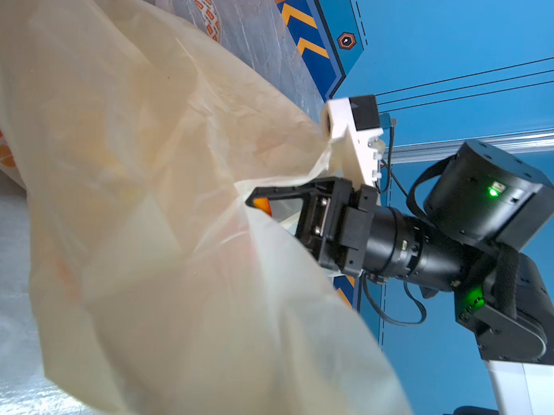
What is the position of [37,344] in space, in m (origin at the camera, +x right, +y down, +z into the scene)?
(-0.209, 0.113, 0.253)

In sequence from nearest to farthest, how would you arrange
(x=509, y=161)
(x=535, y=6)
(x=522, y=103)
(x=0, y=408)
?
(x=509, y=161) → (x=0, y=408) → (x=535, y=6) → (x=522, y=103)

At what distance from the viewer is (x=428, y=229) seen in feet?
0.723

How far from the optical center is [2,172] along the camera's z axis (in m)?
0.235

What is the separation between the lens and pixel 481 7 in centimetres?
51.3

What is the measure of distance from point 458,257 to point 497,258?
0.027m

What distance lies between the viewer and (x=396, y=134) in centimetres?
89.8

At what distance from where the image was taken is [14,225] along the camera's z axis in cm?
24.0

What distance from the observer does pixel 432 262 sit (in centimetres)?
21.5

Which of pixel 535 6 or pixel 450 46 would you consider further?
pixel 450 46

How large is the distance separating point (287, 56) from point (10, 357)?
2.072 feet

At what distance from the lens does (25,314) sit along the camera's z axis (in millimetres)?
246

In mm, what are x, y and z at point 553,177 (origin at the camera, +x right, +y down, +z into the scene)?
(790, -80, 706)

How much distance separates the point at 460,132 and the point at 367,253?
2.752ft

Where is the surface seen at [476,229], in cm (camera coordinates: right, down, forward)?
(15.2, 1.5, 19.2)

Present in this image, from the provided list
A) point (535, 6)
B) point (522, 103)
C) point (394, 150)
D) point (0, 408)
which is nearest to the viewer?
point (0, 408)

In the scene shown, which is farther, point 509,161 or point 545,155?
point 545,155

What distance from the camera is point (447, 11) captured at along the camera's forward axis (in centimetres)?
53.5

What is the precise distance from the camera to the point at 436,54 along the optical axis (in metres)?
0.621

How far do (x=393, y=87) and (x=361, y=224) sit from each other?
69.1 centimetres

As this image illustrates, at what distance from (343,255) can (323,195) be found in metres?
0.044

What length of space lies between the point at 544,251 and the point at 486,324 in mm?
714

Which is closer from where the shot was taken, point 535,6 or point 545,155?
point 535,6
